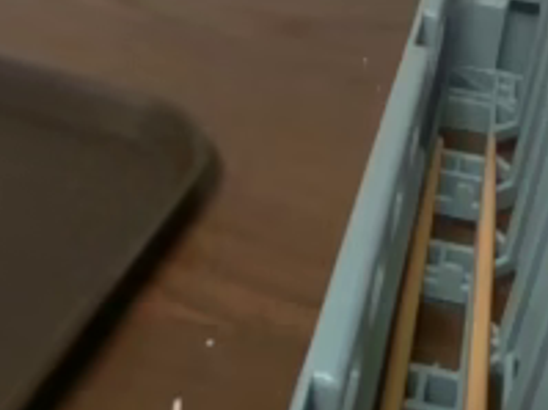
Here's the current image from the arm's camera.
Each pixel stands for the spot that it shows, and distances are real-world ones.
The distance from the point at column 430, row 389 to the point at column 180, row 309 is 0.100 metres.
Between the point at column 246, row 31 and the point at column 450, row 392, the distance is 0.282 metres.
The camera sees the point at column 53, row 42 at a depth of 0.492 metres.
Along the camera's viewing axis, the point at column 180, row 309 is 0.349 metres out.
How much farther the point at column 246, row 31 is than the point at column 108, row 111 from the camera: 0.084 metres.
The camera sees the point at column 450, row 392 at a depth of 0.305 metres.
